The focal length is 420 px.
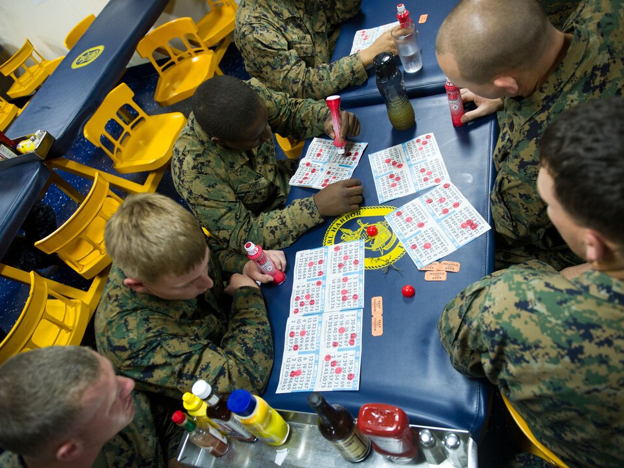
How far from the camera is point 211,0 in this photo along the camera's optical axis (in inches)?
165

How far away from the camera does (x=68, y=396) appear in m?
1.06

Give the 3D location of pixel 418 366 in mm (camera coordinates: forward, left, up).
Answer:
(1267, -324, -401)

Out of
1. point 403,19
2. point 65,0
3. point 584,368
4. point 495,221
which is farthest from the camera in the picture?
point 65,0

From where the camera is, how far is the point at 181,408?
5.81 ft

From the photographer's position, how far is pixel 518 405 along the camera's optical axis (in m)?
1.07

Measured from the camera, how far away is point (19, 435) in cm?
103

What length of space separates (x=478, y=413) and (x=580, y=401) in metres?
0.32

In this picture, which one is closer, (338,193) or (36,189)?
(338,193)

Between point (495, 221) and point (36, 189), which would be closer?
point (495, 221)

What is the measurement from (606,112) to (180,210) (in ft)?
4.05

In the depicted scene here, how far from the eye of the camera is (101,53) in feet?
10.8

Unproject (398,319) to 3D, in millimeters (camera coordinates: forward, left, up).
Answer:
(1374, -285, -281)

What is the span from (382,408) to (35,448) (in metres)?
0.88

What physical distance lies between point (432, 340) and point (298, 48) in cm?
194

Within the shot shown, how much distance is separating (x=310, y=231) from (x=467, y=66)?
2.81ft

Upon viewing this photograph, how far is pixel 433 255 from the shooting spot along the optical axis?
145 centimetres

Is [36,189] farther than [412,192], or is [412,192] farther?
[36,189]

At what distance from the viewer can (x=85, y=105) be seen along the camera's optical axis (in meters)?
2.96

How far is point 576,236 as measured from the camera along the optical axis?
89 centimetres

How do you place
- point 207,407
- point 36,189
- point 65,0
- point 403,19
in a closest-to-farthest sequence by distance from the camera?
point 207,407
point 403,19
point 36,189
point 65,0

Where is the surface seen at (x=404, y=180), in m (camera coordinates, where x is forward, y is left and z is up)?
(1.71, -0.38, 0.22)

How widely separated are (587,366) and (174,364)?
1194 millimetres
